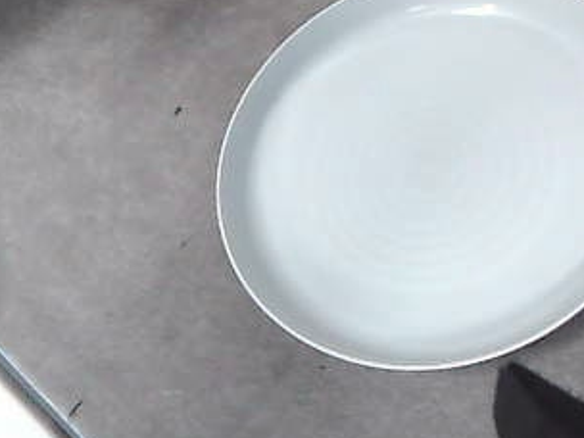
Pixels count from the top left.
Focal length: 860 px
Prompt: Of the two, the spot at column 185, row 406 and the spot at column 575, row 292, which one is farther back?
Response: The spot at column 185, row 406 is deeper.

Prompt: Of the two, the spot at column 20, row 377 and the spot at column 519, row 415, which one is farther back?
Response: The spot at column 20, row 377 is deeper.

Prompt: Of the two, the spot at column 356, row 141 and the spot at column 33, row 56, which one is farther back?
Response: The spot at column 33, row 56 is deeper.

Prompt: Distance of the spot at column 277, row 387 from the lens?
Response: It's 368 mm away.

